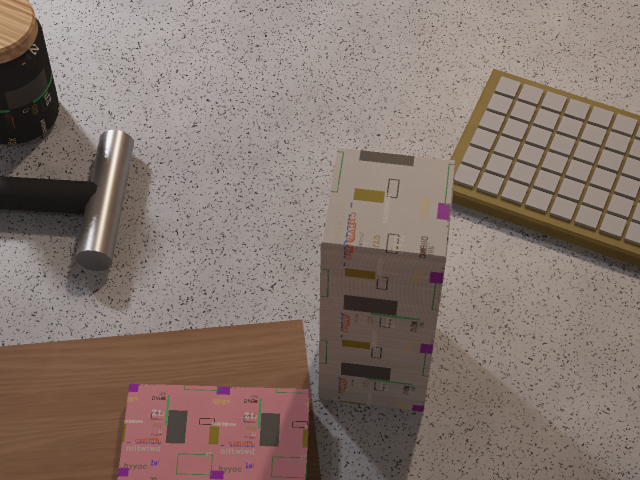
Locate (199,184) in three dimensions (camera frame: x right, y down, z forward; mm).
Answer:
(-92, -42, 1057)

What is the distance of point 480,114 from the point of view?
1080 mm

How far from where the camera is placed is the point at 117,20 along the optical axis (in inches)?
45.35

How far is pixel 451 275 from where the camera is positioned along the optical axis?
101.2 centimetres

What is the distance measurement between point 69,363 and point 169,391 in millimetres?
81

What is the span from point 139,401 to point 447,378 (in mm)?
212

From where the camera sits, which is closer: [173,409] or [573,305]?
[173,409]

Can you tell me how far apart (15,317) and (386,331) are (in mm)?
285

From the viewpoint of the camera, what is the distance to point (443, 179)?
0.823m

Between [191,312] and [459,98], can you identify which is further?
[459,98]

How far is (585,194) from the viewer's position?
1.033 metres

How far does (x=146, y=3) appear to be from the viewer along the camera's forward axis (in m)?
1.163

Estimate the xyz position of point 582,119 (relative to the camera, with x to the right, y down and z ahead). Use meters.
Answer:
(0.203, -0.093, 1.075)

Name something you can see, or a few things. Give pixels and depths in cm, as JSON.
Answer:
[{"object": "box", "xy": [382, 276], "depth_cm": 81.7}]

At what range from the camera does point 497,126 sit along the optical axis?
1.069m

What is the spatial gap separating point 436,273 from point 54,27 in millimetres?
486

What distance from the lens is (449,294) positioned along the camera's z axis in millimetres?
1003

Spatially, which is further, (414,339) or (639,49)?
(639,49)
